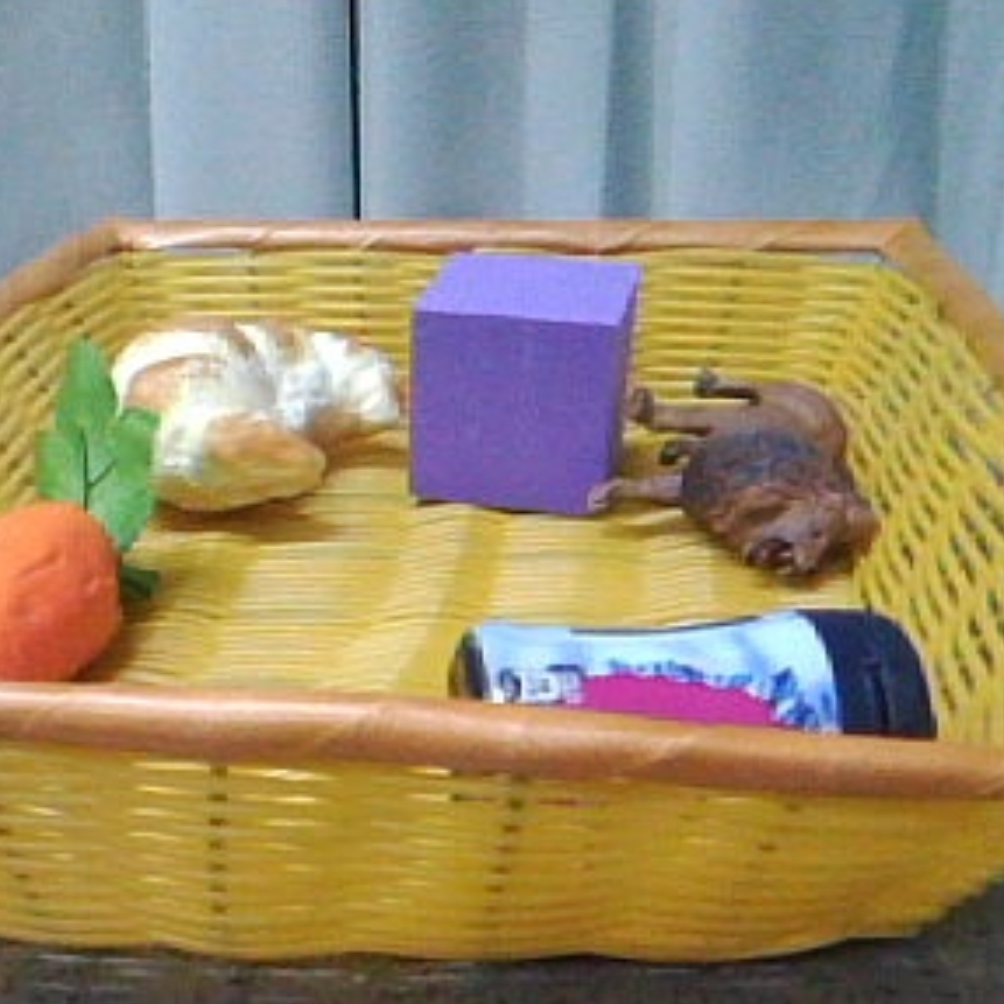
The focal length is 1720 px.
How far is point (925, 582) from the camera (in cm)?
40.1
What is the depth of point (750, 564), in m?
0.465
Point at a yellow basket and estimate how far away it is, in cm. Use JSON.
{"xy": [267, 778], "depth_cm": 25.5}
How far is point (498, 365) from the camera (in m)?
0.493
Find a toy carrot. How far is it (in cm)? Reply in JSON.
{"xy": [26, 603], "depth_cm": 38.5}
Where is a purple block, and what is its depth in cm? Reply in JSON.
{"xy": [522, 337], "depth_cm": 48.7}
